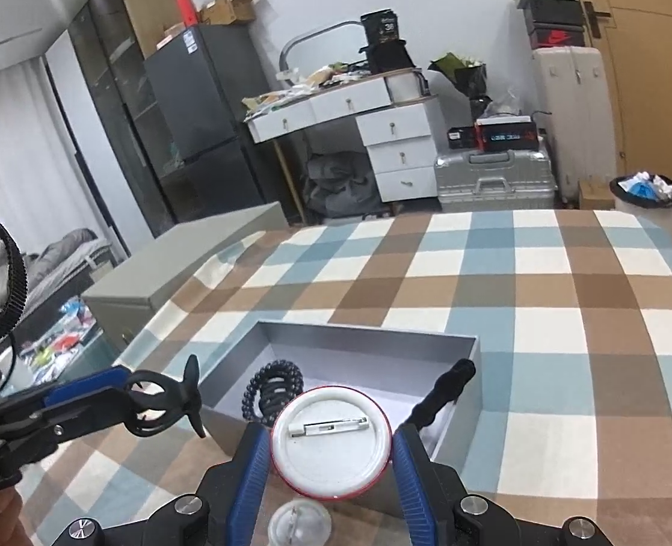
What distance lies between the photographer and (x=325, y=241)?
610 mm

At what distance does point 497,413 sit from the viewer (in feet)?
0.735

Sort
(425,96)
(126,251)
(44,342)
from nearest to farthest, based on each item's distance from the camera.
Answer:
(44,342), (425,96), (126,251)

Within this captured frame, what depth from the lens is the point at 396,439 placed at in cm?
10.7

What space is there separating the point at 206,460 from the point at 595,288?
39.2cm

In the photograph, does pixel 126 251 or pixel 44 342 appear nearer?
pixel 44 342

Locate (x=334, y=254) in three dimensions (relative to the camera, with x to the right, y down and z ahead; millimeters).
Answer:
(-3, -28, 549)

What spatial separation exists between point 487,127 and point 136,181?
247.0 centimetres

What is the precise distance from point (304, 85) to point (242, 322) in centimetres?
165.1

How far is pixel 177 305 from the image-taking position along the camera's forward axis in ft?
1.763

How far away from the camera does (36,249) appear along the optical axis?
2.378 meters

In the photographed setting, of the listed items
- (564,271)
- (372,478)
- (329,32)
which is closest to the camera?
(372,478)

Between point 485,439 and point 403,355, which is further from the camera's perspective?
point 403,355

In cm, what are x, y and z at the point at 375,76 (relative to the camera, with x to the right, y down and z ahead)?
(17.5, -90.9, 152.0)

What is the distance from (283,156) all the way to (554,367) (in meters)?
2.024

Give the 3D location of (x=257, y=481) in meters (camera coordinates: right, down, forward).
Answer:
(-0.022, 0.056, 0.088)

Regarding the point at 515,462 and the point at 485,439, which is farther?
the point at 485,439

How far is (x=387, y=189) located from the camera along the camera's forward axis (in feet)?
5.972

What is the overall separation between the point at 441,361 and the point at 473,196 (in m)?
1.294

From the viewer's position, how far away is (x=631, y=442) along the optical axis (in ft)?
0.527

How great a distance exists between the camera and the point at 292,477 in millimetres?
107

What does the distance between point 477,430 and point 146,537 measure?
0.218 metres

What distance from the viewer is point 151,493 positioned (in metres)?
0.239
